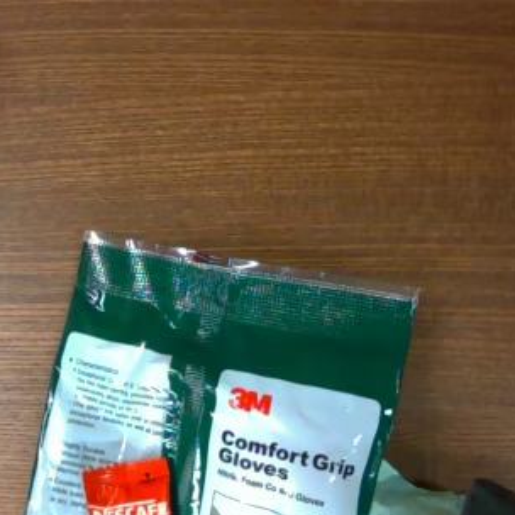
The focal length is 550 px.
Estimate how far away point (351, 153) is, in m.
0.244
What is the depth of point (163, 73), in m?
0.256
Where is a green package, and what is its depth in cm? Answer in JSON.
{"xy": [227, 371], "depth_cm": 21.1}
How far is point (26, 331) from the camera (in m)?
0.247
